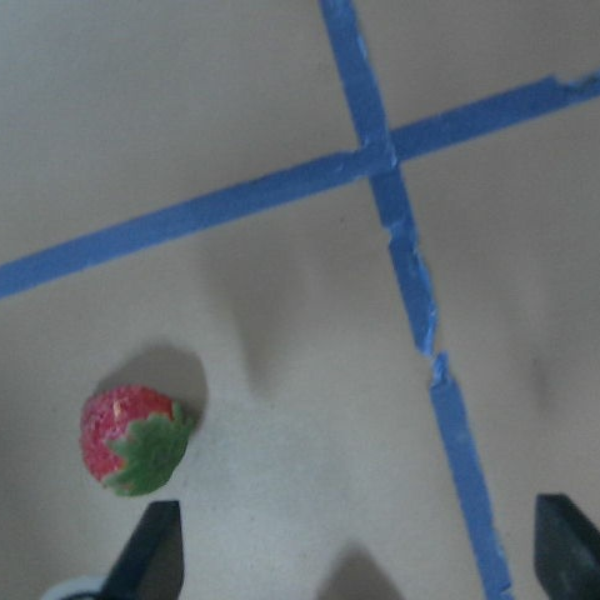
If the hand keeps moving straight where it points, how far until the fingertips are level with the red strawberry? Roughly 0.2 inches
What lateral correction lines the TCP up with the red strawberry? Left by 2.4 inches
